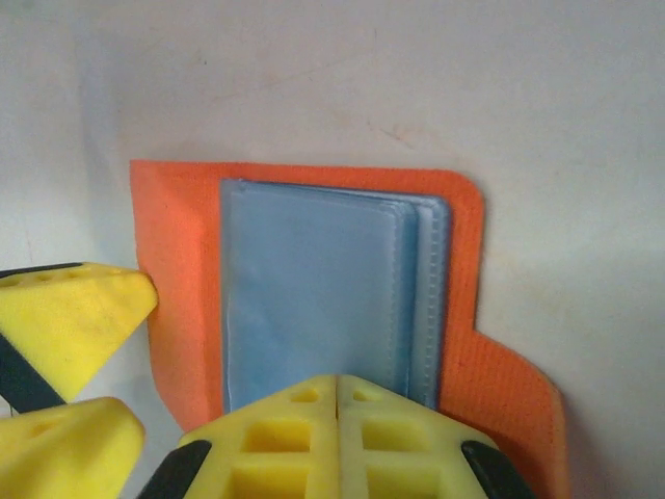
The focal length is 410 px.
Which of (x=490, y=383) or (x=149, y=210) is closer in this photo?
(x=490, y=383)

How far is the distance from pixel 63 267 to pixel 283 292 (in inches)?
4.61

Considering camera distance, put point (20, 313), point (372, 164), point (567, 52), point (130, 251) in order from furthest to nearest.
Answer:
point (130, 251) → point (20, 313) → point (372, 164) → point (567, 52)

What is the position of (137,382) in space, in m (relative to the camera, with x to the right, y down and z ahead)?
(-0.100, 0.069, 0.210)

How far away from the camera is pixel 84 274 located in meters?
0.164

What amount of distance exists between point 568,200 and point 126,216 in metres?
0.184

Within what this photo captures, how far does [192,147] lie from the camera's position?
14.2 centimetres

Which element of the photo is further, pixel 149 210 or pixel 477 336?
pixel 149 210

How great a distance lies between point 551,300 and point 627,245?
1.4cm

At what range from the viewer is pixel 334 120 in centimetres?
9.7

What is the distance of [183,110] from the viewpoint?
0.143 meters

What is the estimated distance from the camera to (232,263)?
120 mm

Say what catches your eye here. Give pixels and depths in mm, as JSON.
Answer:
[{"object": "wallet", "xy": [468, 259], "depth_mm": 76}, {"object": "bluish pockets", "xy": [312, 291], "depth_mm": 98}]

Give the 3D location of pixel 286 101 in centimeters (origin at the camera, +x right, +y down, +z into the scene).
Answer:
(-1.2, -3.9, 10.7)

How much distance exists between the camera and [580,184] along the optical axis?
6.4 cm

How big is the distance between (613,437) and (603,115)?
5.0cm

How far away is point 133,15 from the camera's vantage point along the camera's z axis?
161 mm

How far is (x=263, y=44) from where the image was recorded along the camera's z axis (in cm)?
11.1
